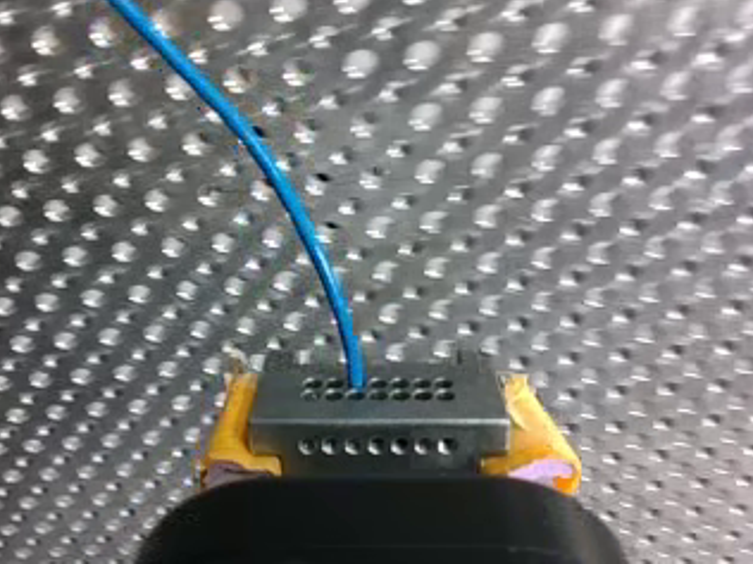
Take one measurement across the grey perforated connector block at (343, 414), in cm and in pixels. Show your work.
True span: about 4.1 cm
Edges: (251, 416), (506, 413)
Span in pixels = sqrt((506 - 251)^2 + (416 - 413)^2) = 255 px
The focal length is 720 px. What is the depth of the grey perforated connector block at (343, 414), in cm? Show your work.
Depth = focal length * true span / span in pixels = 720 * 4.1 / 255 = 11.6 cm
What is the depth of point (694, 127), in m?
0.236
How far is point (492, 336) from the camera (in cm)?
29.3
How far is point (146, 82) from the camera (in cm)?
24.1
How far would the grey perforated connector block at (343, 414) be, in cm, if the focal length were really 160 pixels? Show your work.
Depth = focal length * true span / span in pixels = 160 * 4.1 / 255 = 2.6 cm
